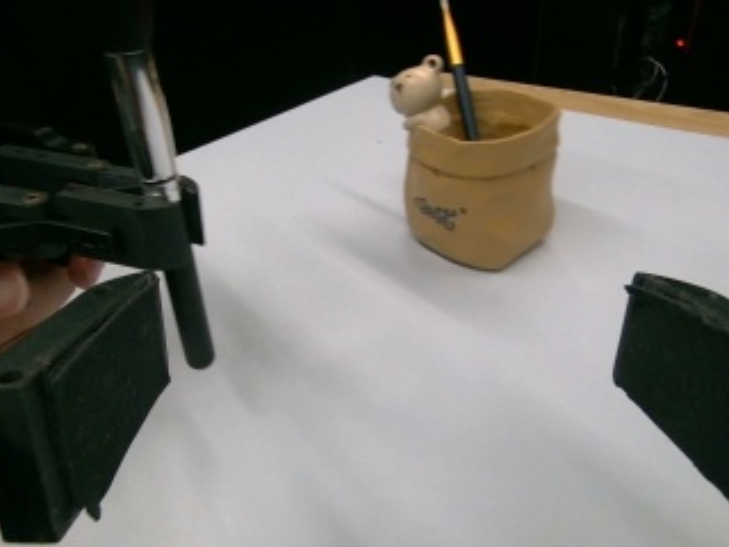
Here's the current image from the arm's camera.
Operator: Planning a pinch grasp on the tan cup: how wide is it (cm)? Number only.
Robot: 7.6
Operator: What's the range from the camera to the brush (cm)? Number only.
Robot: 27.5
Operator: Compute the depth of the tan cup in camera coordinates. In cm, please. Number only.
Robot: 24.7
